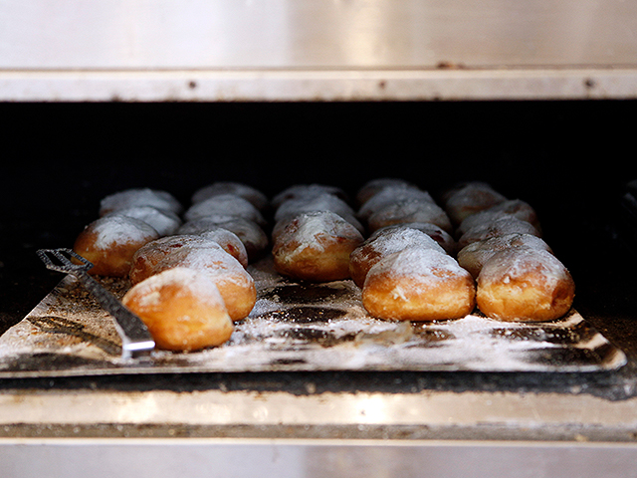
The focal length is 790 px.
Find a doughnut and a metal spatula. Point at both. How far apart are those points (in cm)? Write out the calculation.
Doughnut: pixel (418, 287), depth ≈ 64.9 cm
Metal spatula: pixel (106, 300), depth ≈ 60.7 cm
Gap in the image plane ≈ 24.5 cm
Depth gap = 64.9 - 60.7 = 4.2 cm
Total distance = sqrt(gap in the image plane^2 + depth gap^2) = sqrt(24.5^2 + 4.2^2) = 24.9 cm
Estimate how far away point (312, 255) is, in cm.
74.5
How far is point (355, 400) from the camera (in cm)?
56.1
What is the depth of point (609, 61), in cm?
56.1
